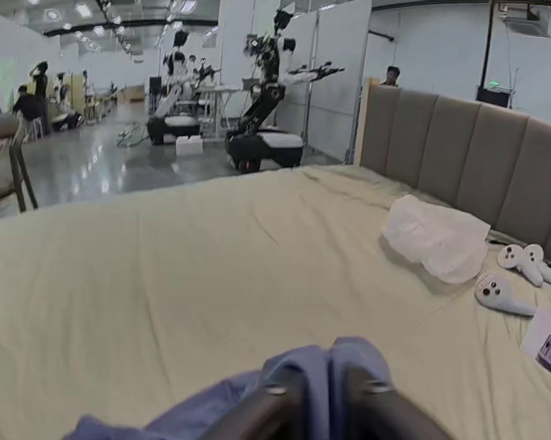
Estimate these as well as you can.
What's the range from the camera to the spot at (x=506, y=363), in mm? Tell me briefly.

Roughly 307 mm.

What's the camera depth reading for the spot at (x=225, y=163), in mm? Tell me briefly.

Close to 3044 mm.

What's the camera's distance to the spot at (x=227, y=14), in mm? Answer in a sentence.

That's 5000 mm.

